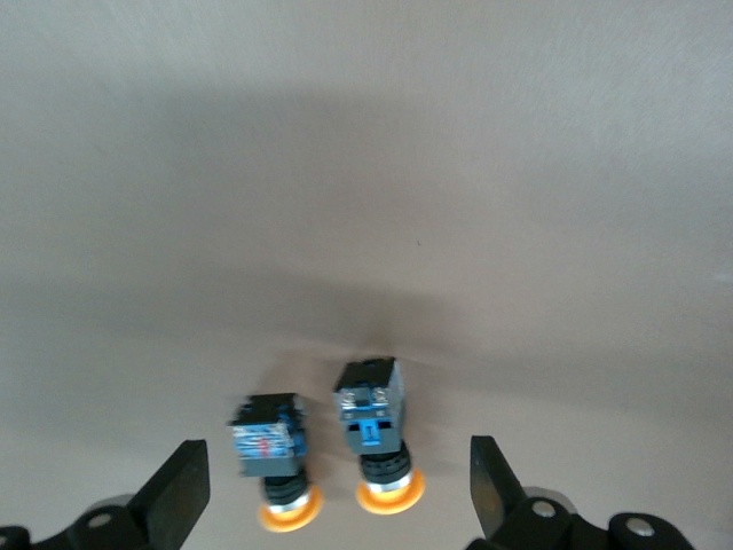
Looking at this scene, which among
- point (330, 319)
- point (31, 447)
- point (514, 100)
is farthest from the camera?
point (31, 447)

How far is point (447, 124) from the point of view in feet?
0.652

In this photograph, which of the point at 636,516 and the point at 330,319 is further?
the point at 330,319

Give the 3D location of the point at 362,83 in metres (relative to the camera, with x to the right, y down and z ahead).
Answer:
(-0.003, -0.088, 0.197)

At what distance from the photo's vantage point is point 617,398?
23.8 centimetres

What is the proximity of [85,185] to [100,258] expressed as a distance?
0.042 metres

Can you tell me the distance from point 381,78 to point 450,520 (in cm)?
27.1

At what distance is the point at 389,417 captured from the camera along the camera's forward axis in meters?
0.224

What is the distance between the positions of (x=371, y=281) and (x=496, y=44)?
123mm

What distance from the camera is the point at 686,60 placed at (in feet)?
0.577

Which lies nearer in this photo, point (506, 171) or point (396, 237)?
point (506, 171)

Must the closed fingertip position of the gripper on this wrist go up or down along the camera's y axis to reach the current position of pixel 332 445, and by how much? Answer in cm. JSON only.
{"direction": "down", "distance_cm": 4.3}

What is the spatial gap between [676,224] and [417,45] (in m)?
0.141

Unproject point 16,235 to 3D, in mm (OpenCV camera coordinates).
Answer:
(-206, -26, 256)

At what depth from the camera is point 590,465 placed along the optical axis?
25.7 cm

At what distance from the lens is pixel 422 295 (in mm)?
233

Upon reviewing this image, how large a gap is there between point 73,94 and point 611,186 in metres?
0.262

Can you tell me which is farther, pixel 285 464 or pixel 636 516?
pixel 285 464

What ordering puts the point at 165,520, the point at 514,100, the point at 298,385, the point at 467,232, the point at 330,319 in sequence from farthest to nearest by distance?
the point at 298,385 → the point at 330,319 → the point at 467,232 → the point at 514,100 → the point at 165,520

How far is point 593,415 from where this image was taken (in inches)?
9.62

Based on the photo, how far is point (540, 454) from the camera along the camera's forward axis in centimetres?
26.0

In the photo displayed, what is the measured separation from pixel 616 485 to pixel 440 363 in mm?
131

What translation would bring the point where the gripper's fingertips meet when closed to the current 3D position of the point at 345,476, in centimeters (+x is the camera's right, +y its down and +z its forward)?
(-0.6, 6.7, 12.7)

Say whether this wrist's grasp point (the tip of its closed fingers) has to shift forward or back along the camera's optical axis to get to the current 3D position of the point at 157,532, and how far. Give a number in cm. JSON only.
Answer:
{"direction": "back", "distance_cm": 5.0}

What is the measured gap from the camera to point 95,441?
1.026 ft

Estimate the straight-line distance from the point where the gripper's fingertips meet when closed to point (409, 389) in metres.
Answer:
0.099

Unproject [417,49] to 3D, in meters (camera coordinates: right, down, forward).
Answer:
(0.020, -0.099, 0.189)
